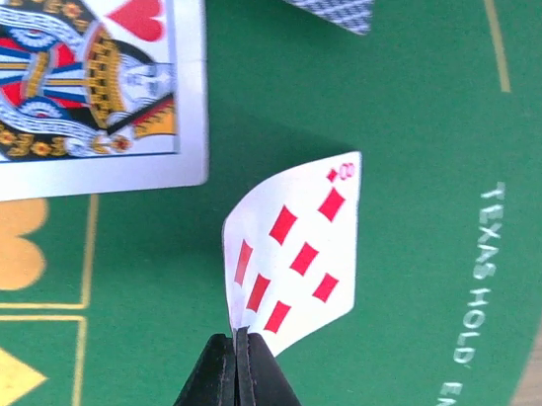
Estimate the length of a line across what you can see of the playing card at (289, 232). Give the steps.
Actual size ≈ 6.2 cm
Endpoints: (284, 348), (293, 168)
Apparent size = √((293 - 284)² + (348 - 168)²) = 180 px
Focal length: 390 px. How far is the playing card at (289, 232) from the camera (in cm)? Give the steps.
Depth = focal length · actual size / apparent size = 390 · 6.2 / 180 = 13.4 cm
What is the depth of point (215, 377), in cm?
7.0
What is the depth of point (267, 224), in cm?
11.8
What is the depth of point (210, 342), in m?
0.086
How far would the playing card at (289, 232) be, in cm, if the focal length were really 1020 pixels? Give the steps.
Depth = focal length · actual size / apparent size = 1020 · 6.2 / 180 = 35.1 cm
